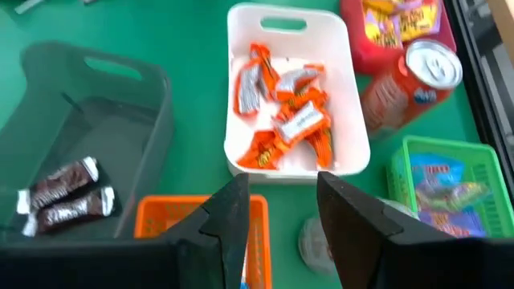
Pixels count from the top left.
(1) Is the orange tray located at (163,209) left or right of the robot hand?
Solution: left
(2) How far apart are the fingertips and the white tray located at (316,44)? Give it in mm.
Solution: 279
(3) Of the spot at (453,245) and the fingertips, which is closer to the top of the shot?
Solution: the fingertips
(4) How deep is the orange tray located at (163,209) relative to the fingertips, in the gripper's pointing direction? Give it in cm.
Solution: 10.9
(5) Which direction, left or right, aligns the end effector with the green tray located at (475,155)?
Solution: right
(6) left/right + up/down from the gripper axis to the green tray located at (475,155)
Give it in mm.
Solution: 244 to the right / 62 down
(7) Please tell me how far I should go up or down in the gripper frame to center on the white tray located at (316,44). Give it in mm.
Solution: 58 up
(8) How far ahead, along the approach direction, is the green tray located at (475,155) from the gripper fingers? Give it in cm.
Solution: 17.9
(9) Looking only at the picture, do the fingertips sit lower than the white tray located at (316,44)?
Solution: yes
